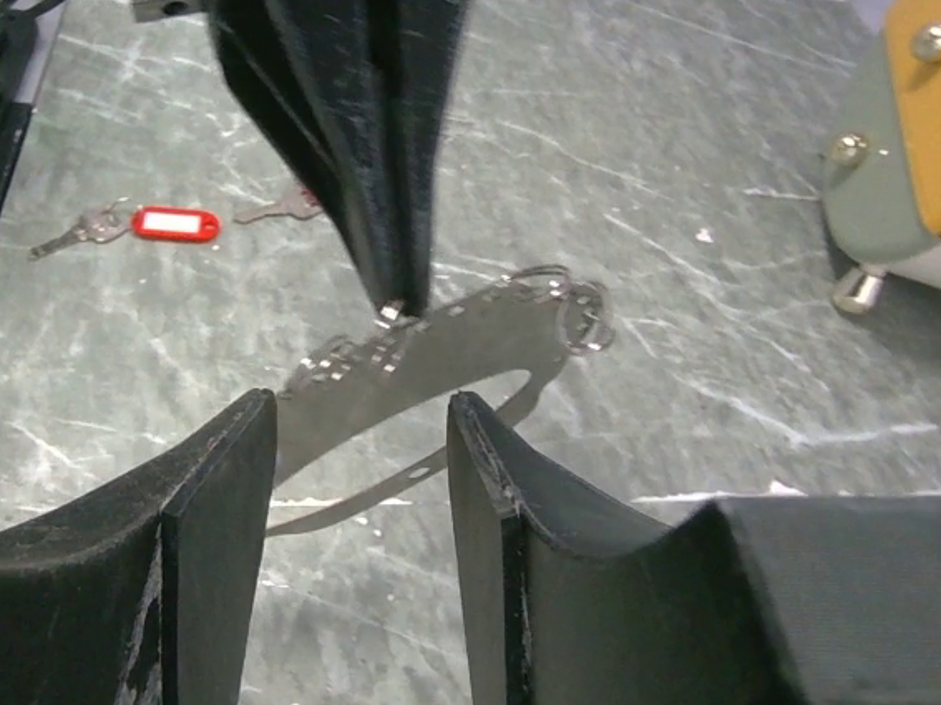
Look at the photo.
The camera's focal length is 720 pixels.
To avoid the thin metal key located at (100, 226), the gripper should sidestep right.
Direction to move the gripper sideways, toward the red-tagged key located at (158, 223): left.
